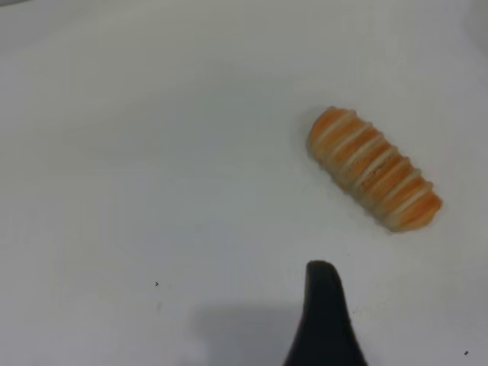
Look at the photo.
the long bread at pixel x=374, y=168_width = 6.5 cm
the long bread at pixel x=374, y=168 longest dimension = 14.8 cm
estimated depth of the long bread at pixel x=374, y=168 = 44.7 cm
